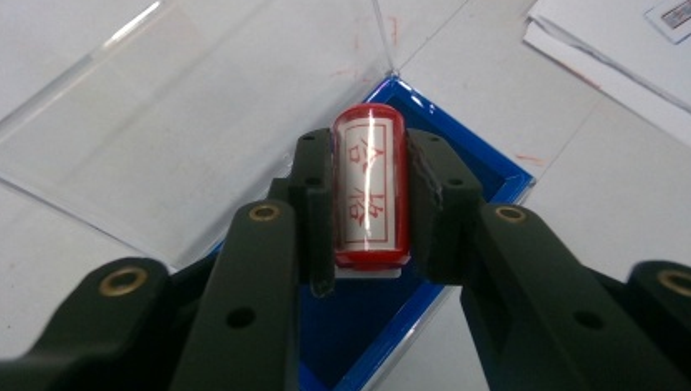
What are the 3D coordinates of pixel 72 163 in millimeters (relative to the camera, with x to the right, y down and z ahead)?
(-143, -17, 186)

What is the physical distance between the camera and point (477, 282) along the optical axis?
8.1cm

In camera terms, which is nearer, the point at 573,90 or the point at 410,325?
the point at 410,325

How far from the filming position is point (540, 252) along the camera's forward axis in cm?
6.8

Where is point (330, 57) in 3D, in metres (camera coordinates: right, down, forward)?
(-0.008, -0.077, 0.201)

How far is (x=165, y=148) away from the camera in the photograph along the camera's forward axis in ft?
0.61

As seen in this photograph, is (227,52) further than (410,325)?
Yes

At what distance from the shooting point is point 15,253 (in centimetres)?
17.4

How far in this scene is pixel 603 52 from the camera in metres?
0.20

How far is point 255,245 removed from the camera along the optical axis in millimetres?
70

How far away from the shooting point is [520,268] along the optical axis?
0.06 meters

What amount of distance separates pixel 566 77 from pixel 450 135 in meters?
0.08

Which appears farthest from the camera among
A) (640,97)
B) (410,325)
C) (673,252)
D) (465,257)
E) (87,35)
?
(87,35)

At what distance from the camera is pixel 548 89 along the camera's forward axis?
0.19 meters

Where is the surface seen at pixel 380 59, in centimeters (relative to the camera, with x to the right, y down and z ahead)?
(1.9, -7.6, 20.0)

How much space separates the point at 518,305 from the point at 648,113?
0.19 metres

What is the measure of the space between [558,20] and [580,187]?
0.317 feet

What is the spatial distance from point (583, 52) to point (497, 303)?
0.19m

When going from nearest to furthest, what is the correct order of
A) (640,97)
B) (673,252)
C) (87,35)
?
(673,252) → (640,97) → (87,35)

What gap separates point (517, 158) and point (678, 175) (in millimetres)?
77

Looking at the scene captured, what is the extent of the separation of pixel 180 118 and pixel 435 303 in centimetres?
16.0

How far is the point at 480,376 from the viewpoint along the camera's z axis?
0.15 metres

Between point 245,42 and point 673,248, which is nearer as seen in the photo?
point 673,248
